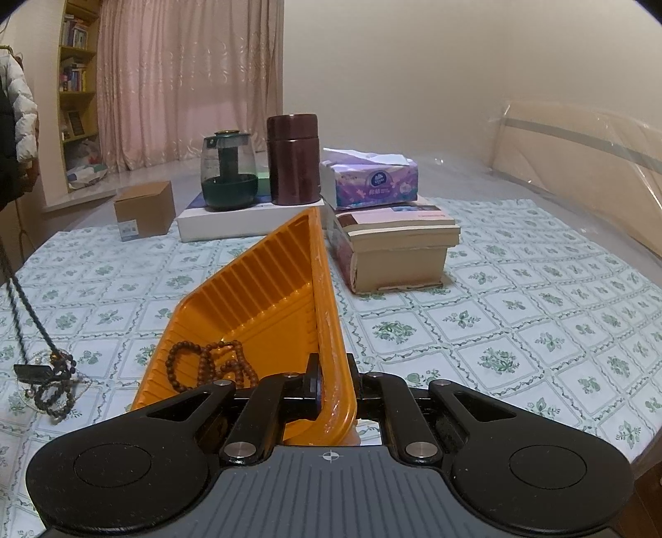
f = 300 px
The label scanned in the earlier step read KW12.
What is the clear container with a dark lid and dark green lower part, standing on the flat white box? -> A glass teapot or pitcher
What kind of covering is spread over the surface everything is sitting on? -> It is a pale cloth printed with small green plants in a grid of squares.
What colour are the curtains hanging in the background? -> The curtains are pink.
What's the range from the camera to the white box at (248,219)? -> 0.601 metres.
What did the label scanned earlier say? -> The label scanned earlier read KW12.
